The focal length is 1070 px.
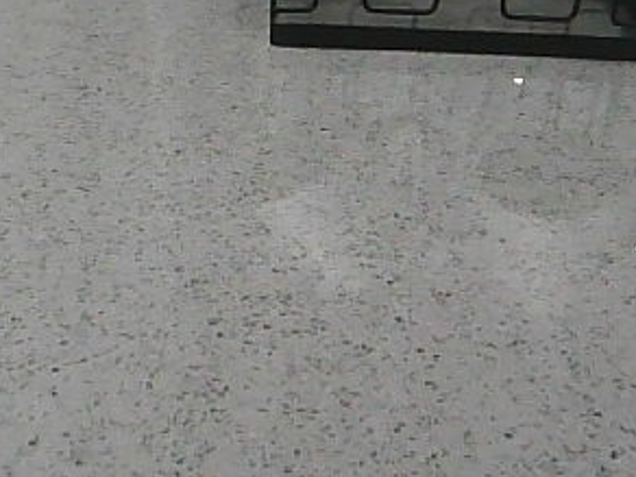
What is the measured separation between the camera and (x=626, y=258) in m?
0.440

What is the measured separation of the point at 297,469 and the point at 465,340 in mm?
87

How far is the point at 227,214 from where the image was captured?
0.451 meters

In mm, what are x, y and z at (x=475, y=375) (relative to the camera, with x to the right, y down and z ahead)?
(55, 47, 375)

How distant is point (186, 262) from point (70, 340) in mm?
60

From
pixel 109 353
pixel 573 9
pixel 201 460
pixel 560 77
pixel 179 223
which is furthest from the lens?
pixel 573 9

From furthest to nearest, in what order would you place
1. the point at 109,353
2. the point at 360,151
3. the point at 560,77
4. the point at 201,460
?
the point at 560,77, the point at 360,151, the point at 109,353, the point at 201,460

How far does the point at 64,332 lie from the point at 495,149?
227 millimetres

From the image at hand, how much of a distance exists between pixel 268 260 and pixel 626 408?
145 millimetres

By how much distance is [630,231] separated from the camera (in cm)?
45.5

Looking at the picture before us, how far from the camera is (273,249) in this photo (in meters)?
0.431

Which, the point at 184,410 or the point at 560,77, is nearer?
the point at 184,410

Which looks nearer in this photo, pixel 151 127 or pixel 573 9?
pixel 151 127

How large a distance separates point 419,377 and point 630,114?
0.792ft

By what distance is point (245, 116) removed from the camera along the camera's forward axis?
523mm

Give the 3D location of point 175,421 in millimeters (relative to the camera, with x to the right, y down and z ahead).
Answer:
(-46, 58, 351)

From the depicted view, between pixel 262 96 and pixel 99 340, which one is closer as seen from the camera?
pixel 99 340

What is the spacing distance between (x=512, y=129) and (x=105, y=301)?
0.752 ft

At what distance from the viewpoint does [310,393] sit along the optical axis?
36.4cm

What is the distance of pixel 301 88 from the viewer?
0.550 metres

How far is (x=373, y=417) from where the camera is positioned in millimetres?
356

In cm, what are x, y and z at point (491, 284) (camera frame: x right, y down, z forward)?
(6.7, 1.8, 41.9)

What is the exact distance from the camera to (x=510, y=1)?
0.659 metres
